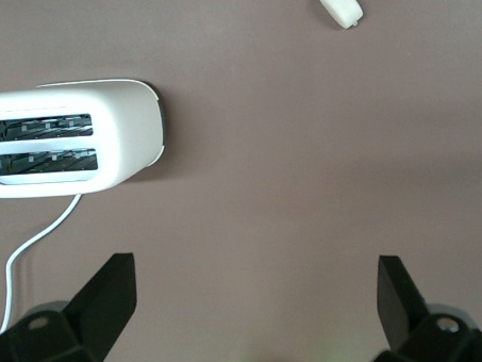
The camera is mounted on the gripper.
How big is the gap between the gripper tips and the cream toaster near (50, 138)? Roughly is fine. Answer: Around 42 cm to the cream toaster near (50, 138).
